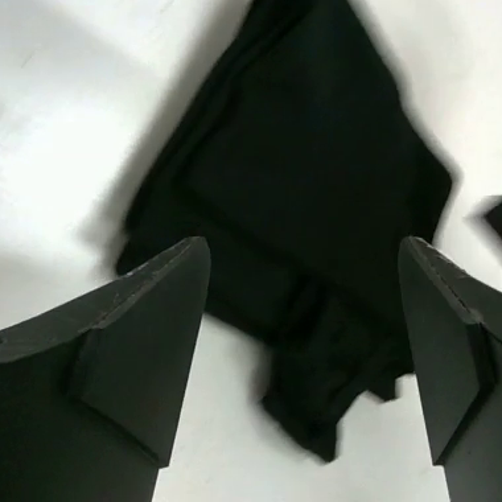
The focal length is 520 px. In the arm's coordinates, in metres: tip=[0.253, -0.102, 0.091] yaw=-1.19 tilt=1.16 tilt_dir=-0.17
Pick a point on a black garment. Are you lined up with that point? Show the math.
Black garment: at (296, 164)
Spot straight below the gripper: (141, 236)
Offset right in the picture ≈ 0.074 m
Offset up in the picture ≈ 0.032 m
Picture right, in the arm's axes = (cos(yaw), sin(yaw)) = (cos(-1.19), sin(-1.19)) = (0.372, -0.928)
Picture up, in the arm's axes = (-sin(yaw), cos(yaw)) = (0.928, 0.372)
Move = offset right · picture right + offset up · picture up = 0.074 · (0.372, -0.928) + 0.032 · (0.928, 0.372) = (0.057, -0.057) m
Goal = tip + move = (0.253, -0.102) + (0.057, -0.057) = (0.310, -0.159) m
Distance to move = √(0.057² + (-0.057)²) = 0.081 m
Lined up (within 0.02 m)? 0.081 ≥ 0.02, so no
